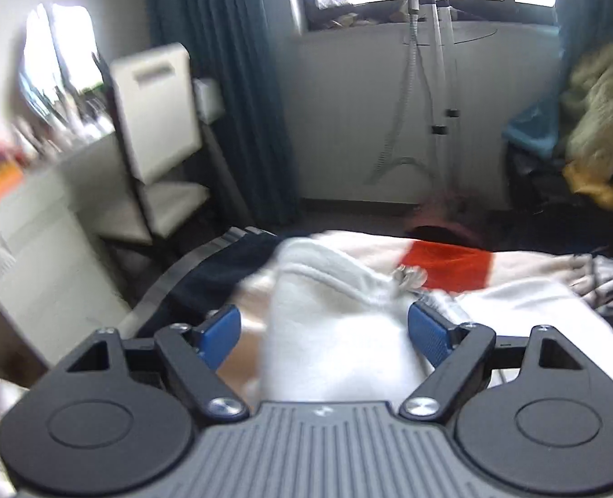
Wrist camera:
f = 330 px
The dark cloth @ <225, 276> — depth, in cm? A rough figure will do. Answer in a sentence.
Looking through the camera, the dark cloth @ <225, 276> is about 32 cm away.
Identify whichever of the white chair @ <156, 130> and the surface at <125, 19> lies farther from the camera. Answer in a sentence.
Ranking the white chair @ <156, 130> and the surface at <125, 19> by depth, the farther comes out as the surface at <125, 19>.
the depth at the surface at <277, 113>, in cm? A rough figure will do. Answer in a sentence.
Measured from the camera, the surface at <277, 113> is 141 cm away.
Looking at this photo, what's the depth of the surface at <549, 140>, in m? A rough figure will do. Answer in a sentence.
The camera is separated from the surface at <549, 140> by 0.81 m.
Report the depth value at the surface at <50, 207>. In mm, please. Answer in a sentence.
The camera is separated from the surface at <50, 207> by 758 mm.
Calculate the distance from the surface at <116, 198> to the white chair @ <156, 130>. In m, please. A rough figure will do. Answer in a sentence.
The distance separating the surface at <116, 198> and the white chair @ <156, 130> is roughly 0.48 m.
